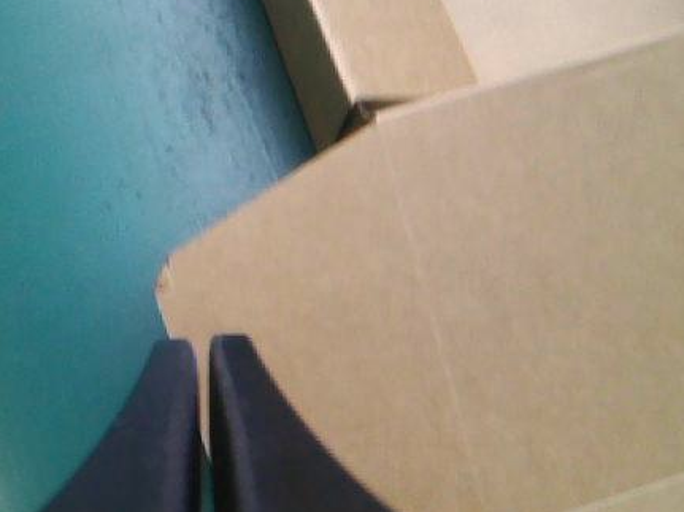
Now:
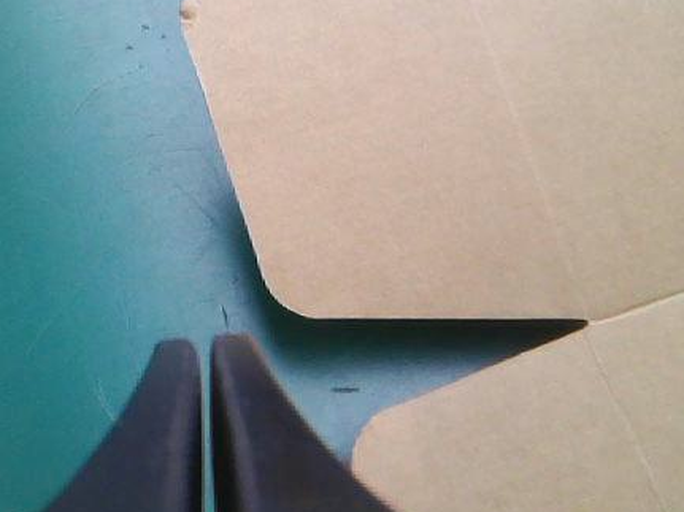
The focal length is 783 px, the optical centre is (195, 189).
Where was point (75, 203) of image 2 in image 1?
[60, 396]
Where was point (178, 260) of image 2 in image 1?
hidden
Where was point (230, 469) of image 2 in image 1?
on the gripper
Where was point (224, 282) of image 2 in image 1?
hidden
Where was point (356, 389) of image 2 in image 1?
out of view
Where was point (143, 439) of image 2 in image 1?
on the gripper
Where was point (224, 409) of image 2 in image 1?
on the gripper
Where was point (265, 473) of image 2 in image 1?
on the gripper
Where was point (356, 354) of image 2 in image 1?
out of view
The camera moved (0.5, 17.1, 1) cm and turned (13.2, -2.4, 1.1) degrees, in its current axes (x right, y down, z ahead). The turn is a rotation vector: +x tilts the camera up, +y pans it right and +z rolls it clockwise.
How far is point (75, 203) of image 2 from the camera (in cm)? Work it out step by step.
Match in image 1: (60, 396)
Lens distortion: small
Without the rotation = (60, 396) rotated by (-13.2, 2.4, -1.1) degrees = (89, 606)
Shift in y = 606 − 203 = 403 px
Pixels from centre = 606 − 189 = 417 px
Depth = (focal length × move down − pixels from centre × move ahead) / shift = (783 × 17.1 − 417 × 1) / 403 = (13389.3 − 417) / 403 = 12972.3 / 403 = 32.2 cm
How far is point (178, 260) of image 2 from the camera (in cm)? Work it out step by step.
Match in image 1: hidden, so can't triangulate
Estimated depth ≈ 30.7 cm
